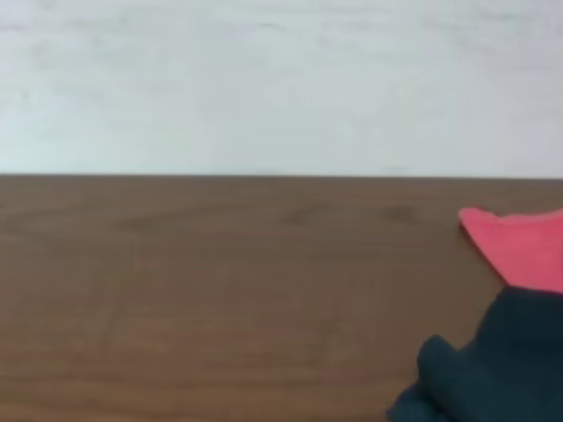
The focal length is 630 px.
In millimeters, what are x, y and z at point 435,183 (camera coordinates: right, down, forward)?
(148, -26, 604)

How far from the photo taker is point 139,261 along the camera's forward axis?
481 millimetres

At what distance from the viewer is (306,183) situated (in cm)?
60.6

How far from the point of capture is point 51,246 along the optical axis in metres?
0.50

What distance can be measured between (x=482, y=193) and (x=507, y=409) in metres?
0.35

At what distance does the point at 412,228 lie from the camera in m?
0.53

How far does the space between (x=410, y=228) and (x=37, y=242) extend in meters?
0.30

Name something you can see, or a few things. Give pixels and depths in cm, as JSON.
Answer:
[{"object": "white wall", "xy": [277, 34], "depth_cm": 55.8}]

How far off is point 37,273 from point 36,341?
8.3 cm

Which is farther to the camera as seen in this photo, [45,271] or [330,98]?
[330,98]

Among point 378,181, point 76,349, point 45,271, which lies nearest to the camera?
point 76,349

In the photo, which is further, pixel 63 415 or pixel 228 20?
pixel 228 20

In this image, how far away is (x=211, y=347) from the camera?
0.39 metres

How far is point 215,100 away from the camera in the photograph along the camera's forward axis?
0.59 m

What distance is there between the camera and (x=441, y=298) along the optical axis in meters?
0.43

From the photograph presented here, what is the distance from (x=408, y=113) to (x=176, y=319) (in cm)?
29.8

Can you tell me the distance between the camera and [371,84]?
1.882 ft

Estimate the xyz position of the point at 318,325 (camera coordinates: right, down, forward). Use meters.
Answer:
(0.024, 0.075, 0.408)
